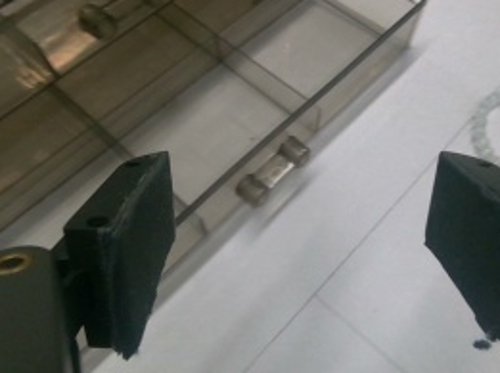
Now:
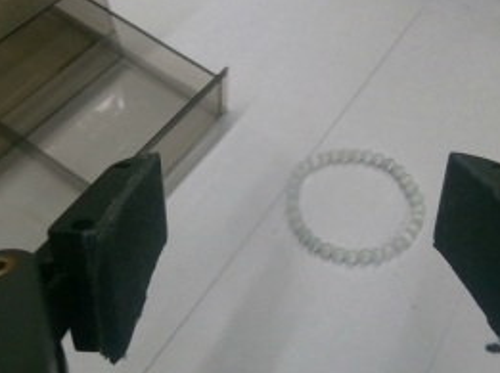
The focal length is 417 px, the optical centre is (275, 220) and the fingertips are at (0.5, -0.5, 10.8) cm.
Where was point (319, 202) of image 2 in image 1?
out of view
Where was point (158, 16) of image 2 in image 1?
out of view
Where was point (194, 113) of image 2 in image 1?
[381, 49]
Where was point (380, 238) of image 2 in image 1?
out of view
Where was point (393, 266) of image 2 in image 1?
out of view
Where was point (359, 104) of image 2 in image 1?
out of view
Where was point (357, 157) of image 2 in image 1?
out of view
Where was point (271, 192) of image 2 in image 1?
[456, 121]
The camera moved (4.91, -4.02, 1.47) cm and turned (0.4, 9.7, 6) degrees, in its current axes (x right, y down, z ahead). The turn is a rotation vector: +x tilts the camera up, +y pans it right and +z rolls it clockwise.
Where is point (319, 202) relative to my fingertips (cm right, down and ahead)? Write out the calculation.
Match in image 1: out of view, so can't triangulate
Estimated depth ≈ 19.5 cm
Right of the camera = (x - centre x) · depth / focal length = (319 - 275) · 19.5 / 417 = 2.1 cm
Down from the camera = (y - centre y) · depth / focal length = (202 - 220) · 19.5 / 417 = -0.8 cm
From the fingertips = (right, down, depth) - fingertips = (2.1, -0.8, 19.5) - (0.5, -0.5, 10.8) = (1.6, -0.3, 8.7) cm
Would closing now pinch that exact spot? no
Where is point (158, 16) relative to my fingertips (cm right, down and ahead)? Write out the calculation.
Match in image 1: out of view, so can't triangulate
Estimated depth ≈ 24.2 cm
Right of the camera ≈ -6.9 cm
Down from the camera ≈ -12.0 cm
From the fingertips = (right, down, depth) - fingertips = (-6.9, -12.0, 24.2) - (0.5, -0.5, 10.8) = (-7.4, -11.5, 13.4) cm
Would closing now pinch that exact spot? no
